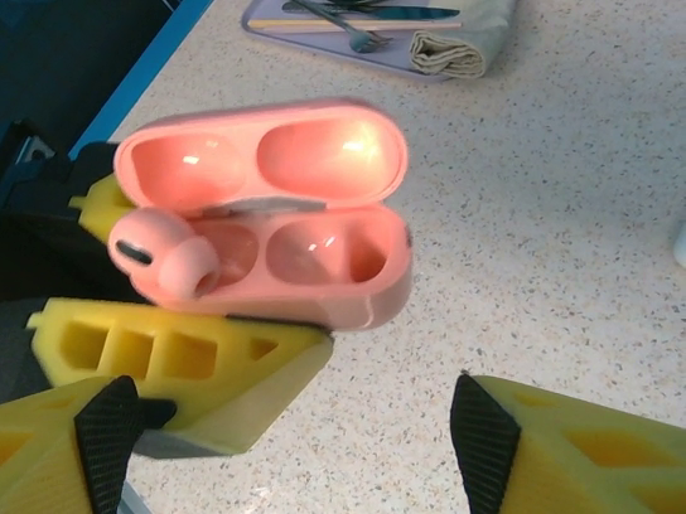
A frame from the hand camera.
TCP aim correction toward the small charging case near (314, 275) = right by 0.2 inches, up by 0.7 inches
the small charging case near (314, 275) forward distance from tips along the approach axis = 0.6 inches
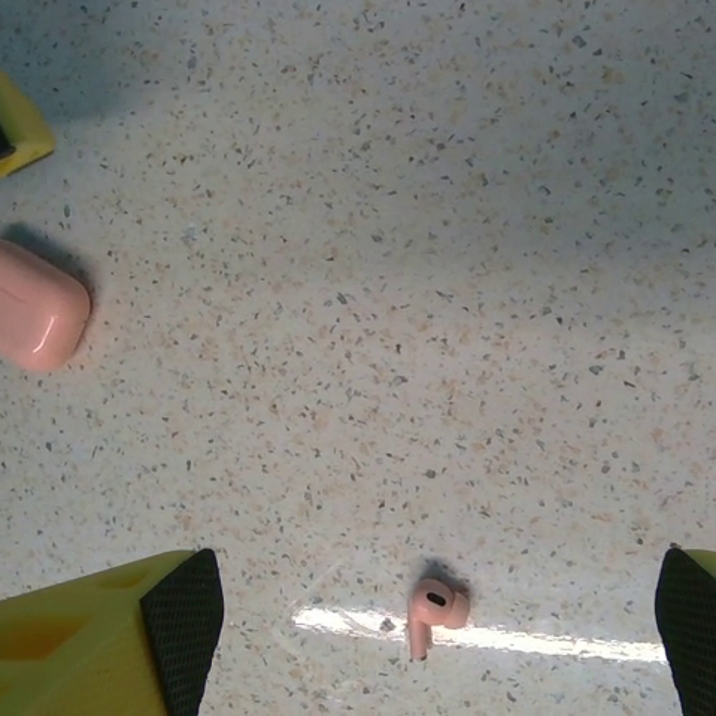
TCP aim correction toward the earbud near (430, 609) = left by 0.0 inches, down by 3.8 inches
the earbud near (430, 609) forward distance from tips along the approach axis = 3.1 inches
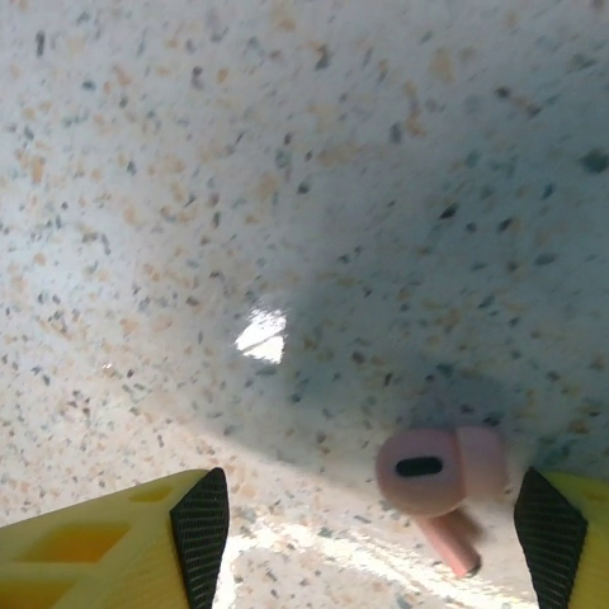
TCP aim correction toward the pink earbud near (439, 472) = right by 0.4 inches, up by 0.3 inches
